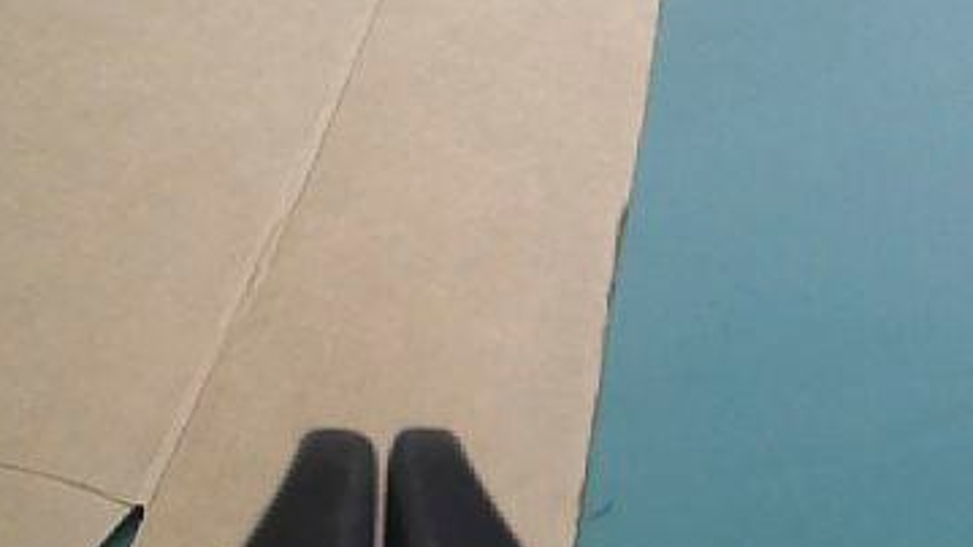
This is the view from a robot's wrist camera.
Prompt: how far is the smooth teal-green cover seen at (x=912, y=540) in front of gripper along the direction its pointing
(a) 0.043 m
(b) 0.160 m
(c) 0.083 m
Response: b

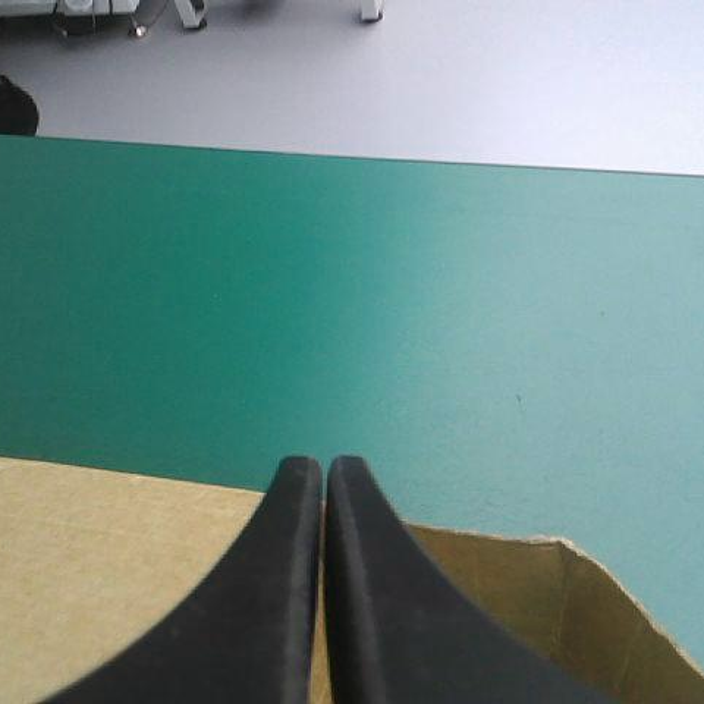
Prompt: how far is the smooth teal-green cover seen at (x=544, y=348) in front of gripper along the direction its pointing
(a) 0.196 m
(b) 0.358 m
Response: b

